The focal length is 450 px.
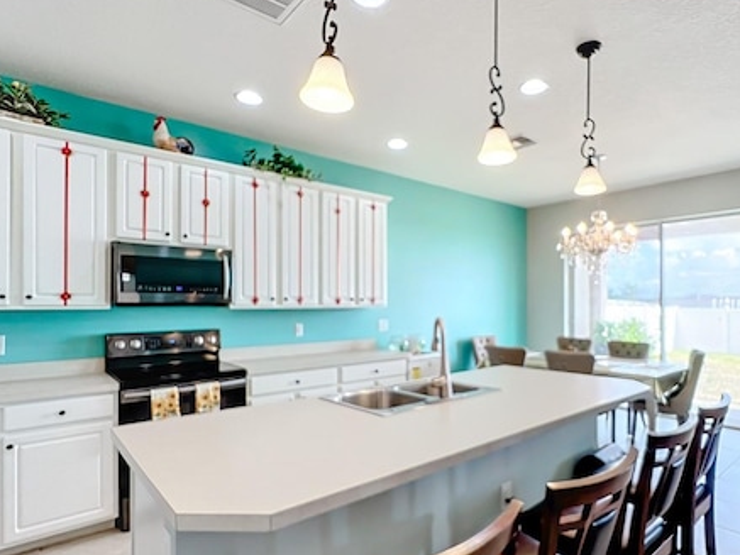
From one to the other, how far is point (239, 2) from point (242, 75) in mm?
766

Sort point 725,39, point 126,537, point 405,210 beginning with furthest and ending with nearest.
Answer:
point 405,210
point 126,537
point 725,39

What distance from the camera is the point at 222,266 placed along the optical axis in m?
3.55

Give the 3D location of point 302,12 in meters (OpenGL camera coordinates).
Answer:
(-0.30, 1.26, -2.28)

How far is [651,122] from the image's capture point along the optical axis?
3.35m

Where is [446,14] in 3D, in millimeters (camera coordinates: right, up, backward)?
(384, 1265, -2215)

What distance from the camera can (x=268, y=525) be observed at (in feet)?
3.27

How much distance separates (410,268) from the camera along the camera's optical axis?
203 inches

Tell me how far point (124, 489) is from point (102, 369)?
2.84ft

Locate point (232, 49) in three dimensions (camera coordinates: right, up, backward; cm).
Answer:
(-73, 125, -267)

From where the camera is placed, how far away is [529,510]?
5.94 ft

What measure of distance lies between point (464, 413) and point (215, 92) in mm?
2669

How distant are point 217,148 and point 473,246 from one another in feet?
10.8

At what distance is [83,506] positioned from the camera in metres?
2.71

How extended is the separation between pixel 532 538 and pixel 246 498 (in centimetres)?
103

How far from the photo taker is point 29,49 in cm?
277

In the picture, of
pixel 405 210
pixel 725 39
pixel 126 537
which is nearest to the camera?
pixel 725 39

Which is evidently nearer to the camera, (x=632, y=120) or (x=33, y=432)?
(x=33, y=432)

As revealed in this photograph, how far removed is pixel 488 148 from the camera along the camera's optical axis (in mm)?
2109

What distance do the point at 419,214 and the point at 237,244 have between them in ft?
7.70

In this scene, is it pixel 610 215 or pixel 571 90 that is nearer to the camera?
pixel 571 90

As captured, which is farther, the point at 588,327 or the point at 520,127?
the point at 588,327

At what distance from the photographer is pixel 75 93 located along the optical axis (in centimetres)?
332
